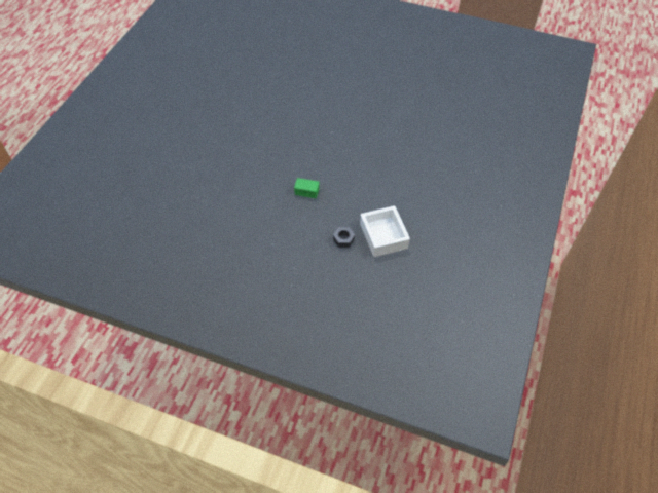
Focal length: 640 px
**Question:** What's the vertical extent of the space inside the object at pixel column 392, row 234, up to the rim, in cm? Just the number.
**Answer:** 2.4

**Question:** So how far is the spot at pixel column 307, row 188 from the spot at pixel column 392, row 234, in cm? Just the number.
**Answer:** 17.5

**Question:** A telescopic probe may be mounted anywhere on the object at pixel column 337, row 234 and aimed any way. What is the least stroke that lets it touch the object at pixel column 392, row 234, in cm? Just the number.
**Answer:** 2.1

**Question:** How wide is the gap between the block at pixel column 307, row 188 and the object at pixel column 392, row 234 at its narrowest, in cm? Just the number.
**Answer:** 9.7

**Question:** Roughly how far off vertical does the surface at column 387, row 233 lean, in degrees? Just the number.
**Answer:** 90

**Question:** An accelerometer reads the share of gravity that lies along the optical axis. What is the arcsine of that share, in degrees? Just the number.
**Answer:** 55

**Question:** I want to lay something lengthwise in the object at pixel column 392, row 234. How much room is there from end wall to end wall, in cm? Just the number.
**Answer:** 6.4

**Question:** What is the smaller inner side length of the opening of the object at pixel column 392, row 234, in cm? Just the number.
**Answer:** 5.3

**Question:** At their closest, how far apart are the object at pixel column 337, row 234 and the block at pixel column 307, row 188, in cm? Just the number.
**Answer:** 8.7

